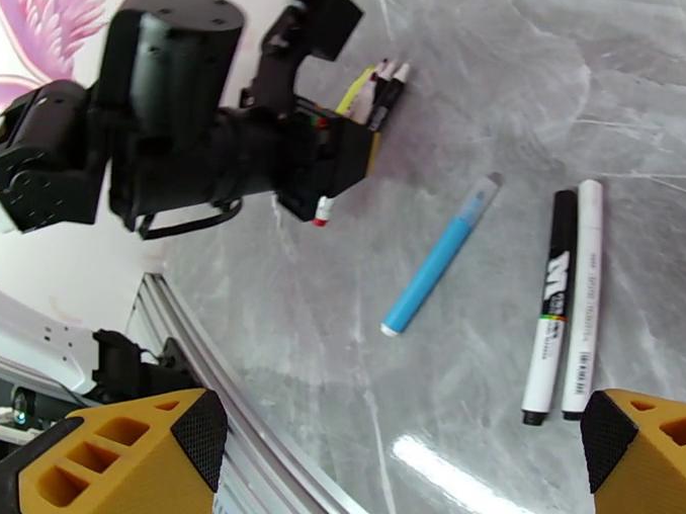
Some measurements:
<question>Suppose a caption reads 'the white pen at (x=591, y=209) appears on the right side of the blue pen at (x=485, y=192)'. Is the caption in error? Return JSON.</question>
<answer>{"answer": "no"}</answer>
<question>Splitting the image with a vertical line between the white pen at (x=591, y=209) and the blue pen at (x=485, y=192), is the blue pen at (x=485, y=192) in the left or right part? Return JSON.</question>
<answer>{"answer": "left"}</answer>
